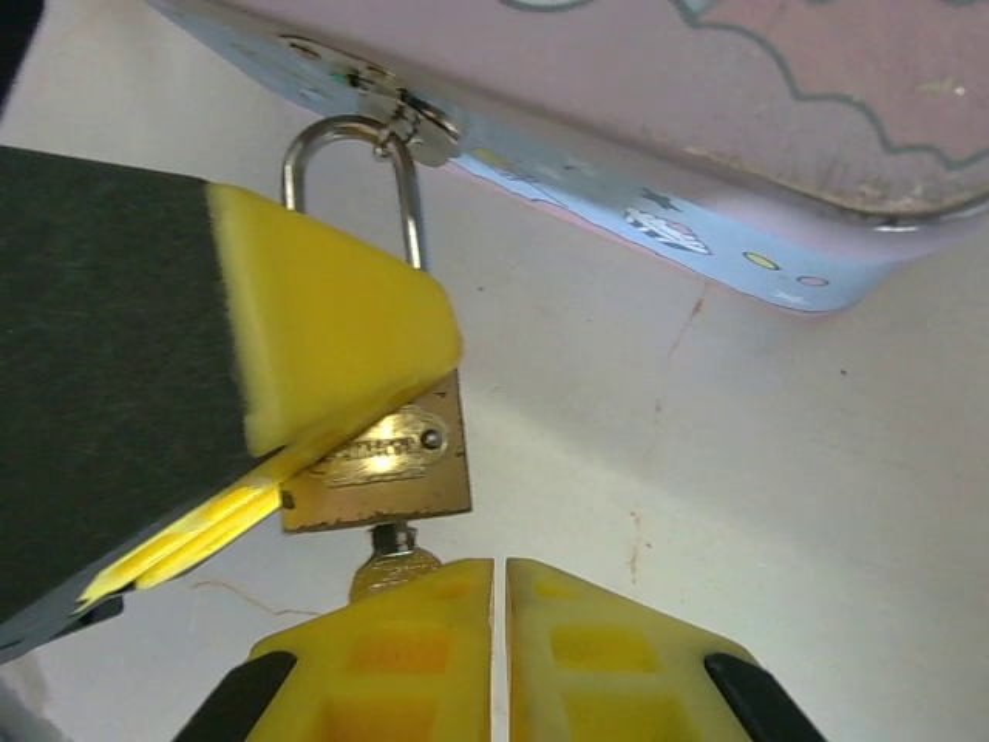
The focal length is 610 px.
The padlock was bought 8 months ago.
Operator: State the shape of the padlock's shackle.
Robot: An upside-down U
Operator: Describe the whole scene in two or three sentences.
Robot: A brass padlock with a key in it is attached to the metal clasp of a pink and light blue decorated box on a pale surface. A black and yellow gripper finger reaches in from the left across the padlock. Two more yellow fingertips sit side by side at the bottom edge of the photo.
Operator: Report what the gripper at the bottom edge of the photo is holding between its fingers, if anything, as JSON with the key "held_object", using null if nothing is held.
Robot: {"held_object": null}
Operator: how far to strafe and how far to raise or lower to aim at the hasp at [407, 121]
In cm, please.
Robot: left 1.7 cm and up 6.4 cm
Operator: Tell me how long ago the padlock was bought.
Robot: 8 months ago
